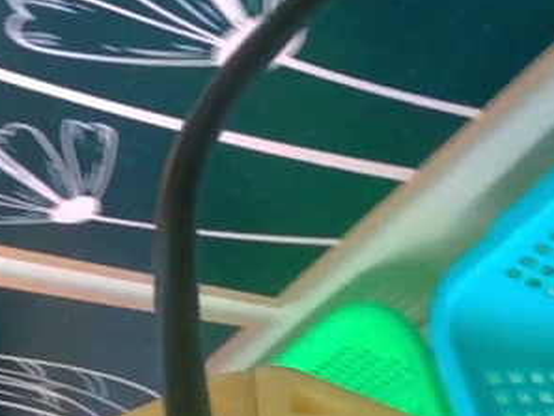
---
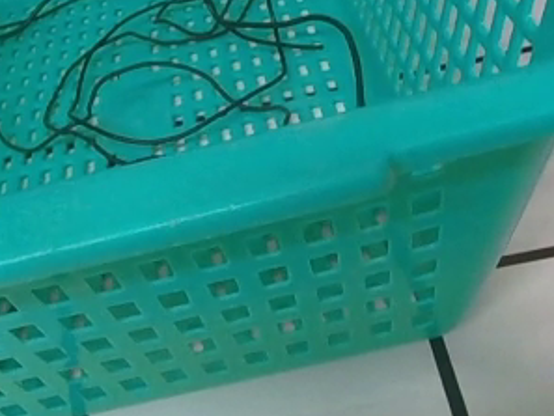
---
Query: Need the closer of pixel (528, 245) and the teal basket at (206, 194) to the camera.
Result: the teal basket at (206, 194)
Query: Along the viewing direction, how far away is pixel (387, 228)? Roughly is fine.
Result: 15 cm
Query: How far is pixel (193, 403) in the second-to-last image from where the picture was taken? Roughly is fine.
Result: 7 cm
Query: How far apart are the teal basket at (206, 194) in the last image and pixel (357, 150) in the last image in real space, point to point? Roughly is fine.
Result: 2 cm
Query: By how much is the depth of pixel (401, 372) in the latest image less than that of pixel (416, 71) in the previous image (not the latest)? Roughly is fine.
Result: 16 cm
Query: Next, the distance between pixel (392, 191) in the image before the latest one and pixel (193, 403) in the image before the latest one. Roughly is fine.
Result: 37 cm
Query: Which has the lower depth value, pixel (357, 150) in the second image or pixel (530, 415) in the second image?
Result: pixel (357, 150) in the second image
